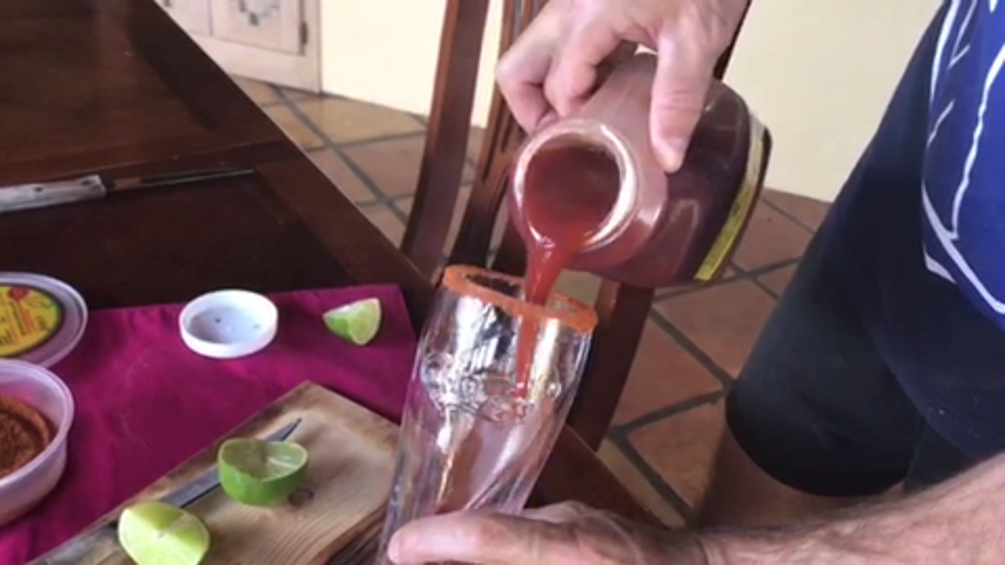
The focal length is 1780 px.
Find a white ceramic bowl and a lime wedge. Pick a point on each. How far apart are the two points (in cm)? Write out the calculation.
White ceramic bowl: at (229, 323), depth ≈ 116.2 cm
Lime wedge: at (260, 469), depth ≈ 104.9 cm
Offset across the image ≈ 9.1 cm
Depth offset = 116.2 - 104.9 = 11.3 cm
Straight-line distance = √(offset across the image² + depth offset²) = √(9.1² + 11.3²) = 14.5 cm
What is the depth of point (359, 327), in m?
1.169
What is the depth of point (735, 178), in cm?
107.0
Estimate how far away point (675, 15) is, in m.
1.077
